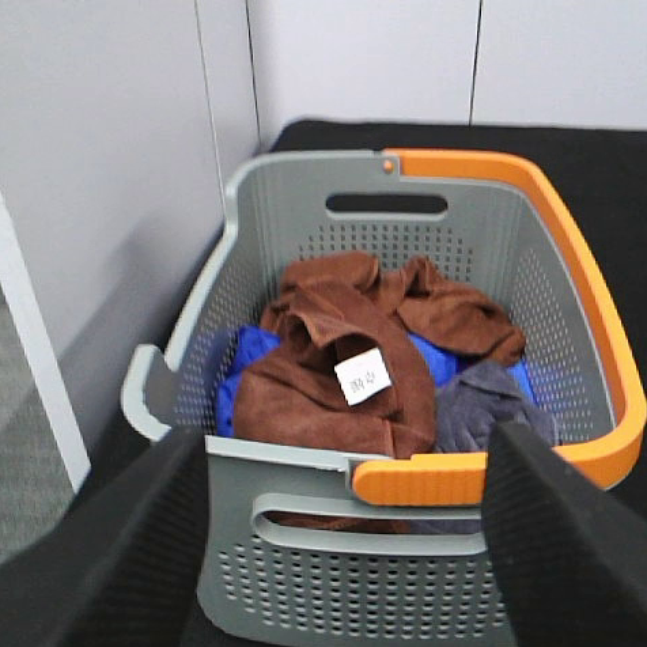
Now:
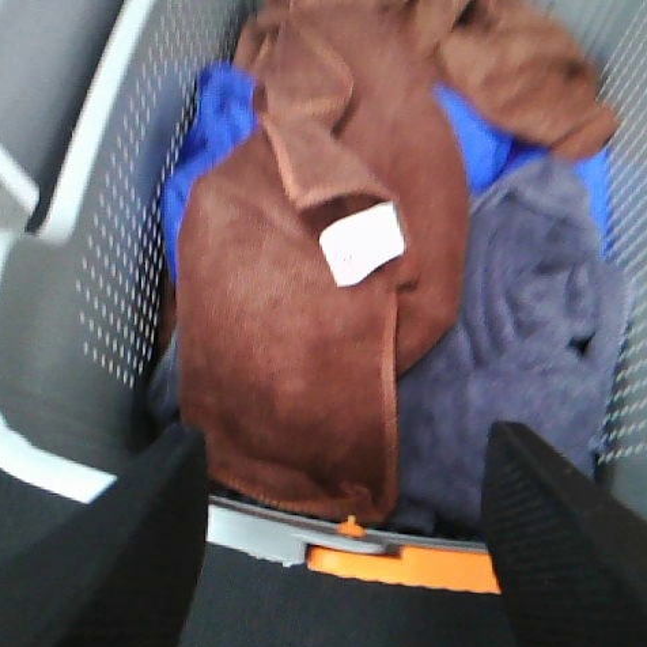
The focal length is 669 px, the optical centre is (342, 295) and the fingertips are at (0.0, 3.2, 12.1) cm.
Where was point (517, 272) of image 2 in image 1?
[473, 417]
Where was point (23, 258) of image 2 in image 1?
[159, 362]
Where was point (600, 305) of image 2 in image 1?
[536, 431]
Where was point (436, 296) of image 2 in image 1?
[418, 426]
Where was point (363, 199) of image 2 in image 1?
[362, 339]
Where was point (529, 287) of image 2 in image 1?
[484, 424]
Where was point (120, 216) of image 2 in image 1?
[194, 393]
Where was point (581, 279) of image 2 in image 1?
[519, 419]
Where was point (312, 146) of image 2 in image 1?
[326, 320]
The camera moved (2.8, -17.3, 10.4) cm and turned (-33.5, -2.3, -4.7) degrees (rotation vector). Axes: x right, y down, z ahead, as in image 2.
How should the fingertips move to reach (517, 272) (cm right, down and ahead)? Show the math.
Same point in image 1: (473, 417)
Lens distortion: small
With the camera's turn undone = (473, 417) rotated by (33.5, 2.3, 4.7) degrees = (517, 21)
Disparity in y = 21 - 272 = -251 px
Pixels from centre = 21 - 295 = -274 px
Depth = (focal length * move down - pixels from centre * move ahead) / disparity = (669 * (-17.3) - (-274) * 10.4) / (-251) = (-11573.7 - (-2849.6)) / (-251) = -8724.1 / (-251) = 34.8 cm
Right of the camera = (x - centre x) * depth / focal length = (517 - 342) * 34.8 / 669 = 9.1 cm
Down from the camera = (y - centre y) * depth / focal length = (272 - 295) * 34.8 / 669 = -1.2 cm
Offset = (right, down, depth) - fingertips = (9.1, -1.2, 34.8) - (0.0, 3.2, 12.1) = (9.1, -4.4, 22.7) cm
Between the fingers? no
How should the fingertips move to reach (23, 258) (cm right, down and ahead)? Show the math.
Same point in image 1: (159, 362)
Lens distortion: small
With the camera's turn undone = (159, 362) rotated by (33.5, 2.3, 4.7) degrees = (179, -73)
Disparity in y = -73 - 258 = -331 px
Pixels from centre = -73 - 295 = -368 px
Depth = (focal length * move down - pixels from centre * move ahead) / disparity = (669 * (-17.3) - (-368) * 10.4) / (-331) = (-11573.7 - (-3827.2)) / (-331) = -7746.5 / (-331) = 23.4 cm
Right of the camera = (x - centre x) * depth / focal length = (23 - 342) * 23.4 / 669 = -11.2 cm
Down from the camera = (y - centre y) * depth / focal length = (258 - 295) * 23.4 / 669 = -1.3 cm
Offset = (right, down, depth) - fingertips = (-11.2, -1.3, 23.4) - (0.0, 3.2, 12.1) = (-11.2, -4.5, 11.3) cm
Between the fingers? no
